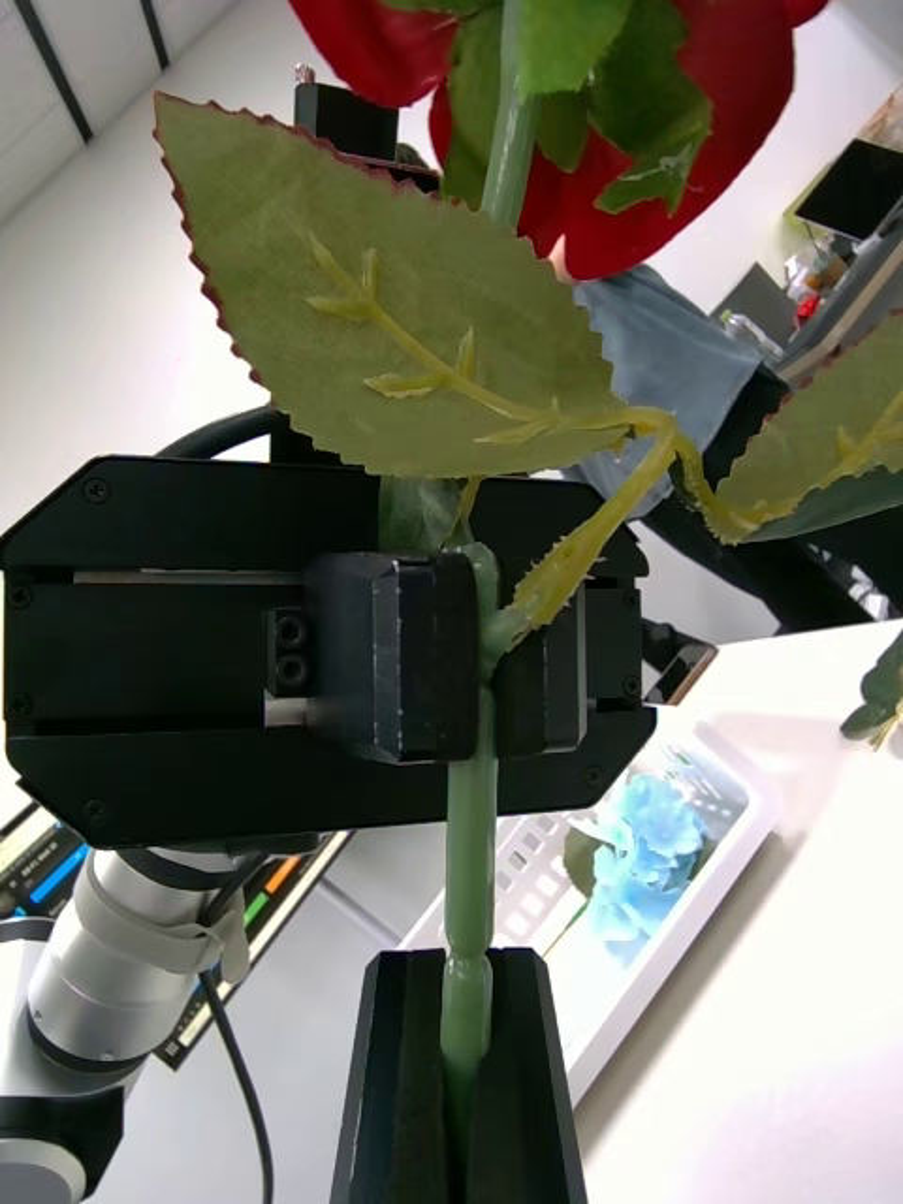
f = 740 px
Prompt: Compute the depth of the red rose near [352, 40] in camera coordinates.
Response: 11.7 cm

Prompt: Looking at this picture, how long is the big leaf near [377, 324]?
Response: 4.8 cm

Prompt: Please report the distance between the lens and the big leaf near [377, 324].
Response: 7.7 cm

